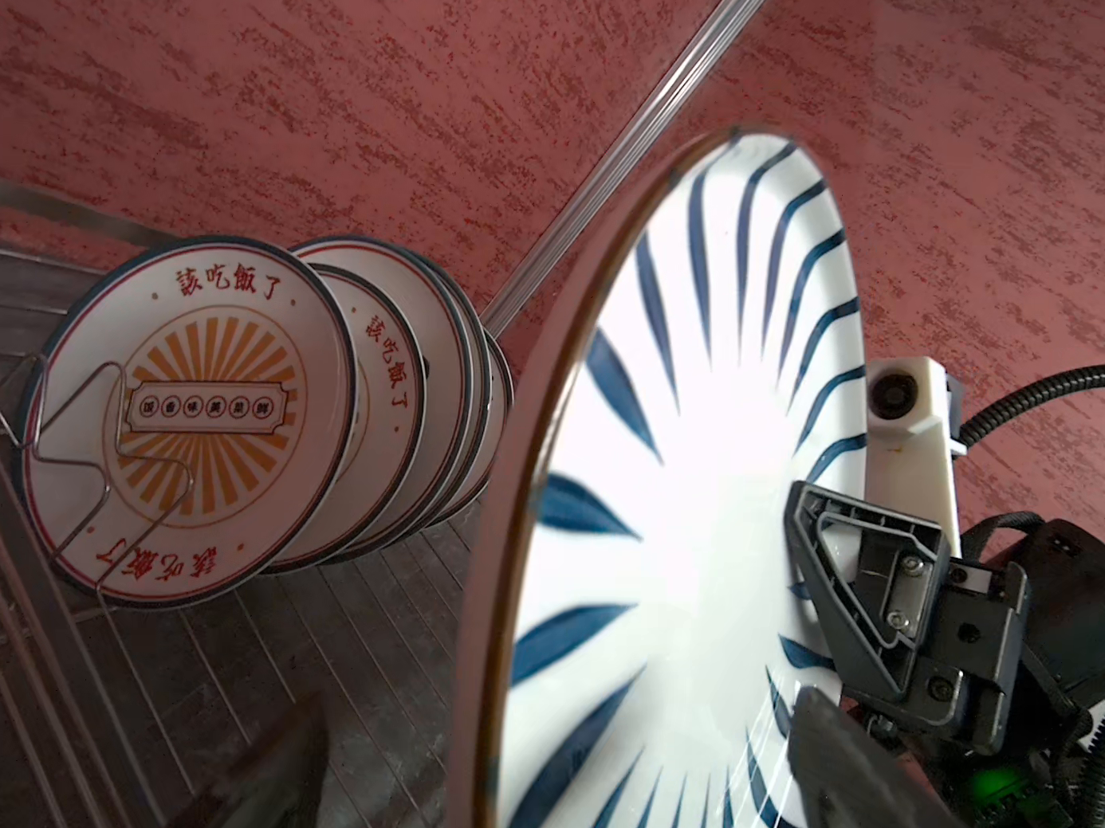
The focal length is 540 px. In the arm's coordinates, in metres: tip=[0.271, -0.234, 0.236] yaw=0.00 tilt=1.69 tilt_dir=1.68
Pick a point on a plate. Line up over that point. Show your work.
Plate: at (189, 389)
Spot straight below the gripper: (553, 725)
Gap right in the picture ≈ -0.146 m
Gap up in the picture ≈ 0.204 m
Picture right, in the arm's axes = (cos(yaw), sin(yaw)) = (cos(0.00), sin(0.00)) = (1.000, 0.000)
Picture up, in the arm's axes = (-sin(yaw), cos(yaw)) = (0.000, 1.000)
Move = gap right * picture right + gap up * picture up = -0.146 * (1.000, 0.000) + 0.204 * (0.000, 1.000) = (-0.146, 0.204) m
Target = tip + move = (0.271, -0.234) + (-0.146, 0.204) = (0.125, -0.030) m
Length of the move = sqrt((-0.146)^2 + 0.204^2) = 0.251 m
Already lined up (within 0.02 m)? 0.251 >= 0.02, so no
